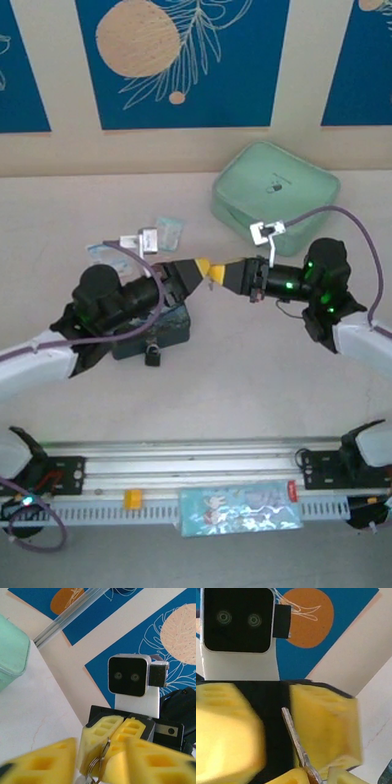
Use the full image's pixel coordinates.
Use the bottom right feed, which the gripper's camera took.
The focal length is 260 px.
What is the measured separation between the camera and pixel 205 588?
0.505 ft

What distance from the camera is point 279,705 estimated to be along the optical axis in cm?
16.6

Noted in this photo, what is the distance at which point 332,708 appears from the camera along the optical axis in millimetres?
109

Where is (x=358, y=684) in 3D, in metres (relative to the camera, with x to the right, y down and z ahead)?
(0.194, -0.004, 0.766)

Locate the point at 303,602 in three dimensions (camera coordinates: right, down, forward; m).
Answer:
(0.027, -0.222, 0.697)

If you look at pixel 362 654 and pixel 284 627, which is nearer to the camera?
pixel 284 627

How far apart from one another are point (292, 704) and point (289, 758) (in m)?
0.039

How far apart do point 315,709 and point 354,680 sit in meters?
0.669

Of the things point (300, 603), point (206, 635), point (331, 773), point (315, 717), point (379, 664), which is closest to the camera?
point (331, 773)

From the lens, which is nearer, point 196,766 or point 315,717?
point 196,766

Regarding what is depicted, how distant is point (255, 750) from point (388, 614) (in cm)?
72.7

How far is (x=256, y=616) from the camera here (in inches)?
6.53

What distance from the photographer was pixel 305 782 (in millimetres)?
79

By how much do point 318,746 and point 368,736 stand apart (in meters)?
0.464

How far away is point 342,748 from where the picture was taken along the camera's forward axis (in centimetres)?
9.6

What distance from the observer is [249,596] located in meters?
0.162

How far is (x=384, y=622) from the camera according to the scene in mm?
722

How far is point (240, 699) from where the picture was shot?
0.115 m

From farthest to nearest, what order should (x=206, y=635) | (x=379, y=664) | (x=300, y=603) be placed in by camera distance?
(x=379, y=664)
(x=300, y=603)
(x=206, y=635)

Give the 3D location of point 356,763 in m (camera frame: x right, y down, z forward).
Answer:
(0.028, 0.034, 0.111)

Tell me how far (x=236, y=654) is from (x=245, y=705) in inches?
2.76

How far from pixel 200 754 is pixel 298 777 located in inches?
1.41
